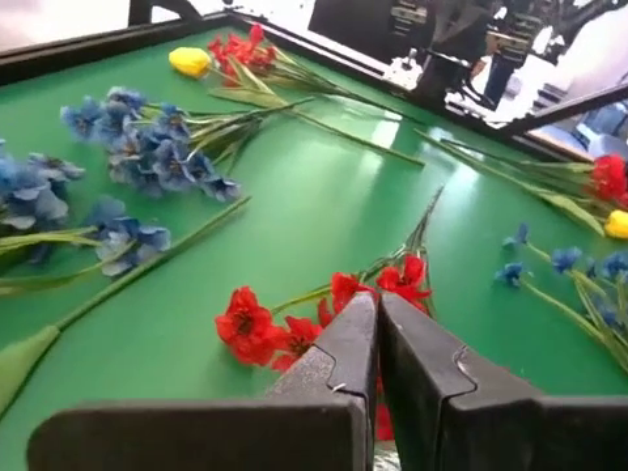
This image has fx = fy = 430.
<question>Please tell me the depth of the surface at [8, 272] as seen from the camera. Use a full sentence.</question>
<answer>The estimated depth of the surface at [8, 272] from the camera is 23.5 cm.</answer>
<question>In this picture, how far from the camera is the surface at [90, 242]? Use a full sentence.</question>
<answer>The camera sees the surface at [90, 242] at a depth of 25.3 cm.</answer>
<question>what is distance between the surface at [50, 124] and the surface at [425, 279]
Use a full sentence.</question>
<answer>A string stretched from the surface at [50, 124] to the surface at [425, 279] would measure 33.4 cm.</answer>
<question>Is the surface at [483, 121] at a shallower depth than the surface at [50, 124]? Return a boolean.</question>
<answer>false</answer>
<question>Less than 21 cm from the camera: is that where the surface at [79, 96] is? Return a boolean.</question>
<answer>false</answer>
